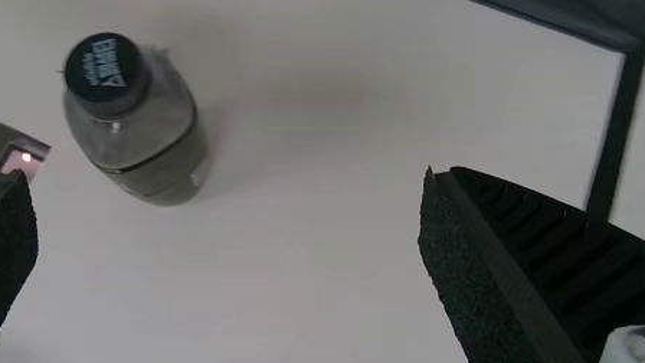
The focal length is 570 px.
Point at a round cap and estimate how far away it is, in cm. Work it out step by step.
Location: (105, 74)
Edges: (78, 45), (137, 104)
Apparent span = √((137 − 78)² + (104 − 45)²) = 83 px
Real span ≈ 4.1 cm
Distance from the camera = focal length × real span ÷ apparent span = 570 × 4.1 ÷ 83 = 28.2 cm
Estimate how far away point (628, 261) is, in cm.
8.0
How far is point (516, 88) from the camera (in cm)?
43.4
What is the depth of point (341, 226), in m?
0.402
